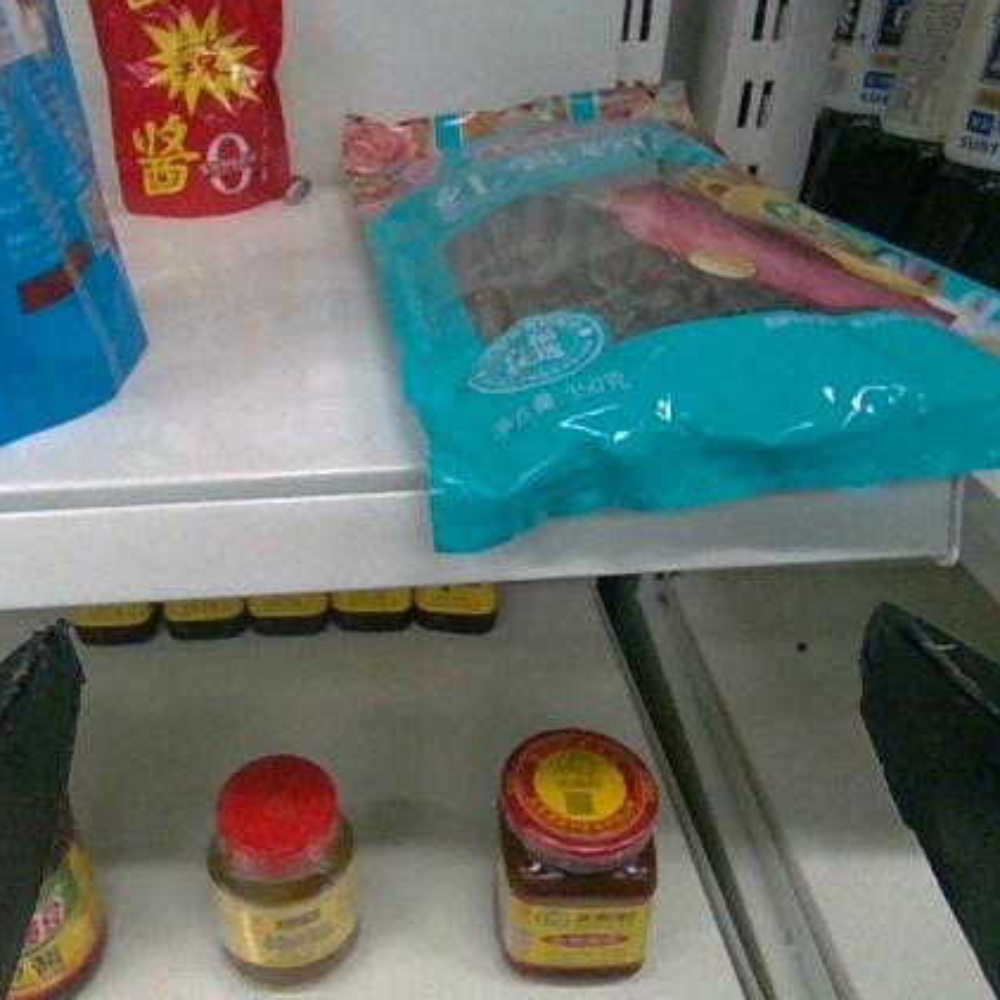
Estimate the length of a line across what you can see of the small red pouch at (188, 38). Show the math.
Real size: about 9.3 cm
Opposite edges: (103, 54), (283, 21)
Size in pixels = sqrt((283 - 103)^2 + (54 - 21)^2) = 183 px
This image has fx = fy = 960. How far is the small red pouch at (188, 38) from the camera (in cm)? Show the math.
Distance = focal length * real size / size in pixels = 960 * 9.3 / 183 = 48.8 cm
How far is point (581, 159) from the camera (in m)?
0.42
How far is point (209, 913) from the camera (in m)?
0.49
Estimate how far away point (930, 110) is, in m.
0.45
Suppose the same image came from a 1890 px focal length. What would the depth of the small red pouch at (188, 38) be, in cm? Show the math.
Distance = focal length * real size / size in pixels = 1890 * 9.3 / 183 = 96.0 cm
